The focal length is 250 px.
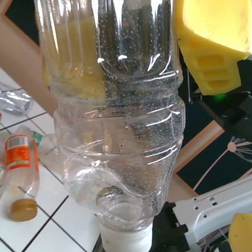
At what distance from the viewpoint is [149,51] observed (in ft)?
0.305

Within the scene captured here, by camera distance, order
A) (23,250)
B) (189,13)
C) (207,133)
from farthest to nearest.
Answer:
(207,133) > (23,250) > (189,13)

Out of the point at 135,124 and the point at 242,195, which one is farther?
the point at 242,195

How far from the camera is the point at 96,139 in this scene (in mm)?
100

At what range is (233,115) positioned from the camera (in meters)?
0.264

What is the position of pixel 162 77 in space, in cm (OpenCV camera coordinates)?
(1.4, -1.8, 9.9)

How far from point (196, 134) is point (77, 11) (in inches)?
26.54

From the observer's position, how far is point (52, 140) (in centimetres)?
62.2

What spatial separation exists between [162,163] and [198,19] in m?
0.058

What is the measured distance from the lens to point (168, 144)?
10.9 centimetres

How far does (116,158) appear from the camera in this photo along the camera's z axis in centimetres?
10.4

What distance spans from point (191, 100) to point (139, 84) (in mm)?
84

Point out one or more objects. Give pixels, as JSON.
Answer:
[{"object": "clear bottle", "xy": [116, 138]}]

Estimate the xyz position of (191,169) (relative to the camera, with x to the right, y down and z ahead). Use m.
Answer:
(0.189, 0.127, 0.746)

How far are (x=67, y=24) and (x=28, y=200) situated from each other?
13.88 inches

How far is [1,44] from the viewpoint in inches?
29.51

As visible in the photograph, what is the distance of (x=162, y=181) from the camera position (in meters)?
0.115

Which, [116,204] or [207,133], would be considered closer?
[116,204]
